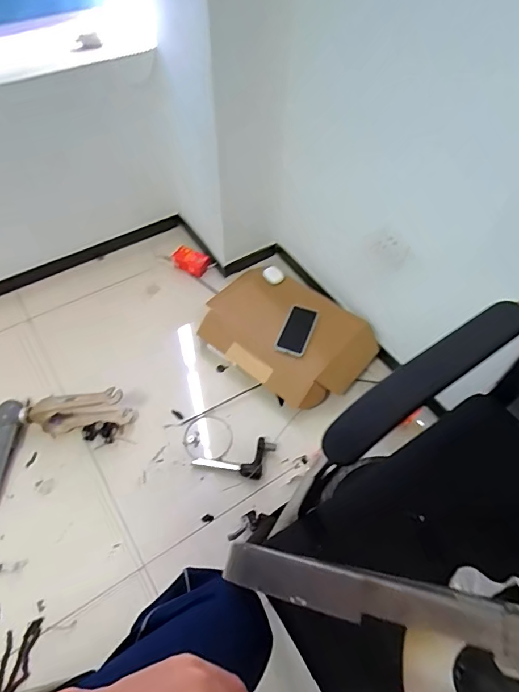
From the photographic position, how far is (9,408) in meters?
1.069

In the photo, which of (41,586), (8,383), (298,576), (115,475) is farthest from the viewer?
(8,383)

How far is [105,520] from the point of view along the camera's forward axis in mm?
994

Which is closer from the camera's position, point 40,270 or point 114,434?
point 114,434

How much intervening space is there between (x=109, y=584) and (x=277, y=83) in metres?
1.221

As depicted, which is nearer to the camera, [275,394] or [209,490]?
[209,490]

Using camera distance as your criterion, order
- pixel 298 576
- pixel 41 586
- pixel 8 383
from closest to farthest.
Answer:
1. pixel 298 576
2. pixel 41 586
3. pixel 8 383

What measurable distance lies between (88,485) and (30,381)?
466 mm

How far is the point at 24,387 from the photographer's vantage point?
51.91 inches

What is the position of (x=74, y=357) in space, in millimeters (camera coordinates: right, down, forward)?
(-577, 36, 1380)

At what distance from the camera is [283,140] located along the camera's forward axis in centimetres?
126.8

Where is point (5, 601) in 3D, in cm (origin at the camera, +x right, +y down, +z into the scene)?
(-50.7, 51.2, 88.4)

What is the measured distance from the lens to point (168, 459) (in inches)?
41.93

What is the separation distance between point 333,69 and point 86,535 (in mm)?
1222

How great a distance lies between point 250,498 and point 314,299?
21.53 inches

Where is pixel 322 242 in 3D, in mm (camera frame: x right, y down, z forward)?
(223, -365, 1555)

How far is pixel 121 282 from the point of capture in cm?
140.6

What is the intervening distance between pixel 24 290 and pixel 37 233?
184 millimetres

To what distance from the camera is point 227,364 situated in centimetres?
121.8

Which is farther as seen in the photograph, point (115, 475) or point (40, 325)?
point (40, 325)

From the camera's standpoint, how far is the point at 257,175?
4.348ft

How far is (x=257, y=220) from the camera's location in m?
1.417

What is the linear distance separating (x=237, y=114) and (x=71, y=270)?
2.280ft
